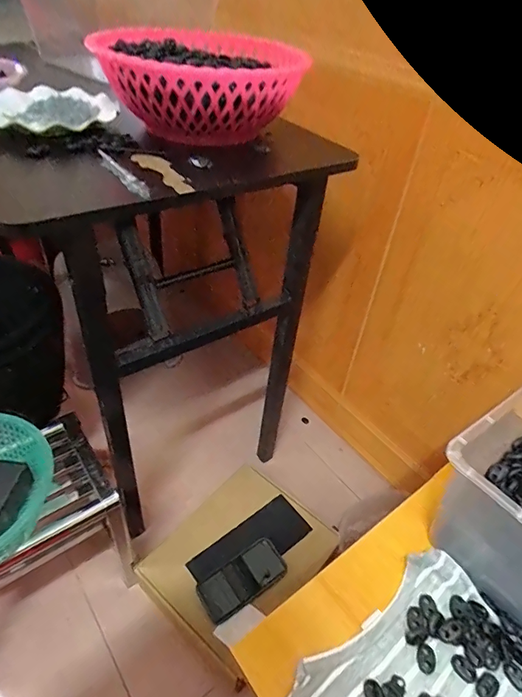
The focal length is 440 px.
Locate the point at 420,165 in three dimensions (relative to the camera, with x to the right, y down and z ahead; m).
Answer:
(0.266, -0.304, 0.729)

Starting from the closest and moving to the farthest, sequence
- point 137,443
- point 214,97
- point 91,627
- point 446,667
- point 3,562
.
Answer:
point 446,667 → point 214,97 → point 3,562 → point 91,627 → point 137,443

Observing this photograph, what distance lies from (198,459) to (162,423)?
0.465 feet

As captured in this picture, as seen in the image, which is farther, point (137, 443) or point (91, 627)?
point (137, 443)

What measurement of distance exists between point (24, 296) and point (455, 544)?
0.70 metres

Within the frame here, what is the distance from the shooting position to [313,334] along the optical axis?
1.12 m

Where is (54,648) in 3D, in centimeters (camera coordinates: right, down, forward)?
(-38.2, 55.4, 81.0)

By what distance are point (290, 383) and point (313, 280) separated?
0.32 metres

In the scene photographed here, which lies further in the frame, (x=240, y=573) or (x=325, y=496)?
(x=325, y=496)

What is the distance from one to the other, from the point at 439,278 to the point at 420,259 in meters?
0.05

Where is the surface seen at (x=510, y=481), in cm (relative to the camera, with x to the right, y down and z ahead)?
(28.5, 15.2, 50.0)

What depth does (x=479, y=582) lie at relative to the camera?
1.397 ft

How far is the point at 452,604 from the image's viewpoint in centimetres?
41.7

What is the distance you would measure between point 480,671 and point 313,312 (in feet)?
2.62

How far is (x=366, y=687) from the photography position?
364 millimetres

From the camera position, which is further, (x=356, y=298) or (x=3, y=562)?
(x=356, y=298)

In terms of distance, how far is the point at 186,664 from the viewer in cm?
79.9

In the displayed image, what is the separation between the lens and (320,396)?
1.18 m

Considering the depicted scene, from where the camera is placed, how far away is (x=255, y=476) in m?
0.98

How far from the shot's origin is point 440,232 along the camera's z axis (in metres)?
0.75

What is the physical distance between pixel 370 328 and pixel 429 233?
255 millimetres

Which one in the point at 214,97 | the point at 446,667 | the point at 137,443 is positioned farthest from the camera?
the point at 137,443

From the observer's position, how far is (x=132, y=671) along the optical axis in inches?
31.34
